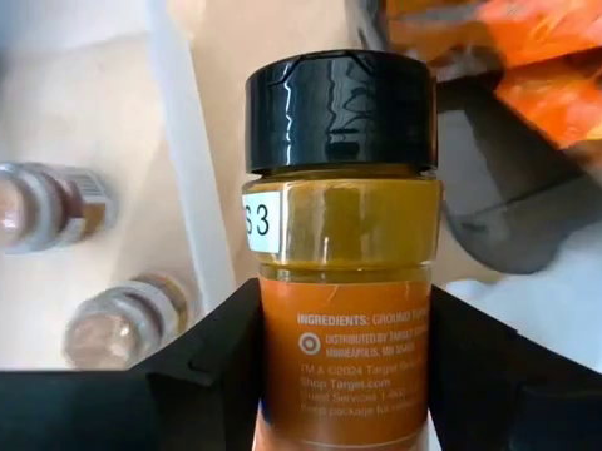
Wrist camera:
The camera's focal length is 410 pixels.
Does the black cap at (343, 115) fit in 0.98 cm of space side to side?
no
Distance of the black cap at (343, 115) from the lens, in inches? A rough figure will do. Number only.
3
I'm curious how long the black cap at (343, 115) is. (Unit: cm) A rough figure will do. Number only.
4
